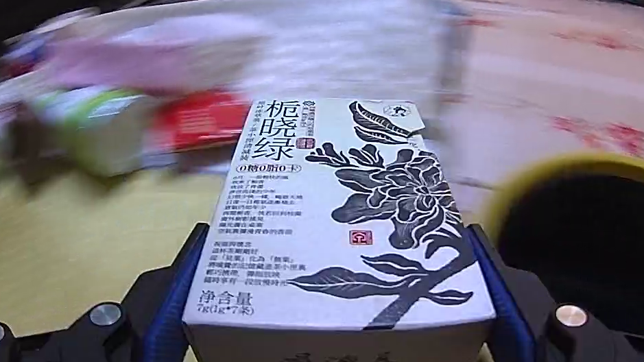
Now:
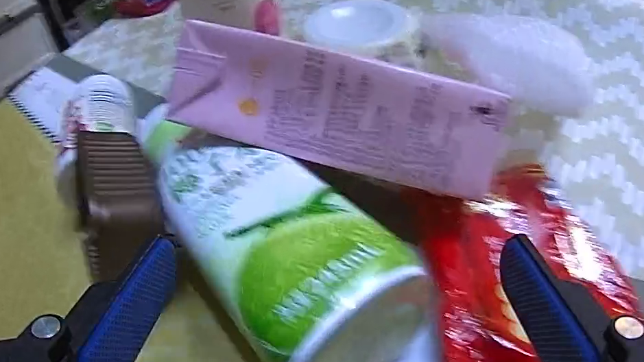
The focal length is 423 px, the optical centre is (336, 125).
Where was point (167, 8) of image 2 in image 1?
[39, 66]
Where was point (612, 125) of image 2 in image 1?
[288, 59]
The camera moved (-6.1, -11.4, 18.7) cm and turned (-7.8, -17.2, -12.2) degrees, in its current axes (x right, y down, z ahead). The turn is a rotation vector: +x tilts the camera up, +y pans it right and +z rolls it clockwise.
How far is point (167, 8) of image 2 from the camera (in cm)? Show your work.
Same point in image 1: (39, 66)
Lens distortion: too large to triangulate
Estimated depth ≈ 39.6 cm
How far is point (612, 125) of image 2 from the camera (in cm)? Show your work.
Same point in image 1: (288, 59)
Lens distortion: too large to triangulate
Estimated depth ≈ 19.9 cm
